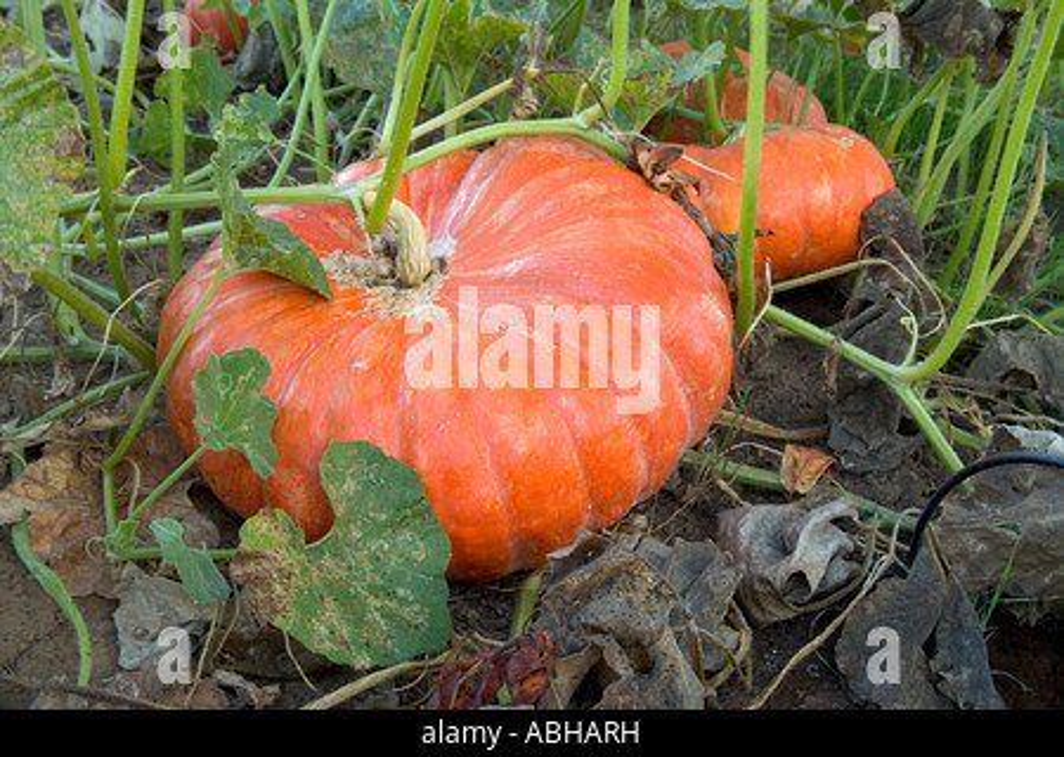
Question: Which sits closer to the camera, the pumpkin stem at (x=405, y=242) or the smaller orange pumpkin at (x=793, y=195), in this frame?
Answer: The pumpkin stem is nearer the lens.

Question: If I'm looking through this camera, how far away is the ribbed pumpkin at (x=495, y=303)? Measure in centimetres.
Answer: Around 114.3cm.

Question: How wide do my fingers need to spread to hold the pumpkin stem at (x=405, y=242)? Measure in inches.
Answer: The pumpkin stem at (x=405, y=242): about 1.4in.

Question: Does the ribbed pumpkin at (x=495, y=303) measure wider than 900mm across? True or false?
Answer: false

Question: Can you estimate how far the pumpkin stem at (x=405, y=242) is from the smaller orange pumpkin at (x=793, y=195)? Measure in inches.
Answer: Around 15.1in.

